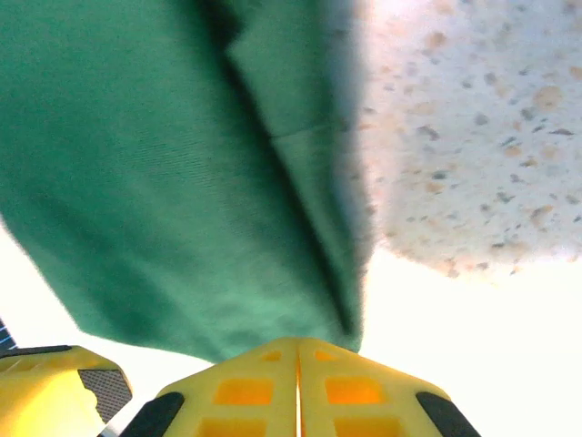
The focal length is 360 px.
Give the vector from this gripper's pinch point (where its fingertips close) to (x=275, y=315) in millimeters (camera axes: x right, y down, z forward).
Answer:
(-7, -4, 24)

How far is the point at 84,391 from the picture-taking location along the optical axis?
135 mm

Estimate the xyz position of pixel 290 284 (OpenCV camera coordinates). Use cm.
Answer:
(-0.1, 1.9, 10.9)

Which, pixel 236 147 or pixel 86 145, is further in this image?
pixel 86 145

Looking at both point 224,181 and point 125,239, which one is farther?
point 125,239

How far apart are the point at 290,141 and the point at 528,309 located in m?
0.073

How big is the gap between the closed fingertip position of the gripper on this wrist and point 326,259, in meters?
0.029

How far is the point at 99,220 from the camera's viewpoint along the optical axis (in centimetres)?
15.4

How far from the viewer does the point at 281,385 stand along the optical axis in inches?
2.59

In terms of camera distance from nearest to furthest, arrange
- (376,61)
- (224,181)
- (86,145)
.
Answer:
1. (376,61)
2. (224,181)
3. (86,145)

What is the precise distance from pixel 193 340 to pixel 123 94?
110 millimetres

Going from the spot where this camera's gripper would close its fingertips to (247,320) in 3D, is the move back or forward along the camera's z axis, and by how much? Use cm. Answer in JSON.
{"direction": "forward", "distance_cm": 3.1}

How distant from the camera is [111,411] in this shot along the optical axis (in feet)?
0.454

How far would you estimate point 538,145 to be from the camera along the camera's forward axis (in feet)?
0.236

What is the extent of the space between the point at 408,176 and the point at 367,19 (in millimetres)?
38

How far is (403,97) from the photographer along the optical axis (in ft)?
0.271

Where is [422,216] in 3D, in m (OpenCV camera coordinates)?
(0.034, -0.002, 0.092)

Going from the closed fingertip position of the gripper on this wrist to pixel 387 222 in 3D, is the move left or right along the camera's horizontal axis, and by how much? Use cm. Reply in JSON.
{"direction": "right", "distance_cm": 2.5}

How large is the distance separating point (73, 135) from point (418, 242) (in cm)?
12.9

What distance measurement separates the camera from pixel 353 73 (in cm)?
8.7

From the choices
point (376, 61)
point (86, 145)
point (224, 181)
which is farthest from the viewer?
point (86, 145)

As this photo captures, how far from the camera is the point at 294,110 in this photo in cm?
8.8

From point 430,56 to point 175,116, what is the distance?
0.067 m

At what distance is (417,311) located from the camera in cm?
10.5

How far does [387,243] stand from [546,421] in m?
0.065

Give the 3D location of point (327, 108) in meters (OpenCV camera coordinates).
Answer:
(0.009, -0.028, 0.088)

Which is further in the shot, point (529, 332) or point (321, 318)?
point (321, 318)
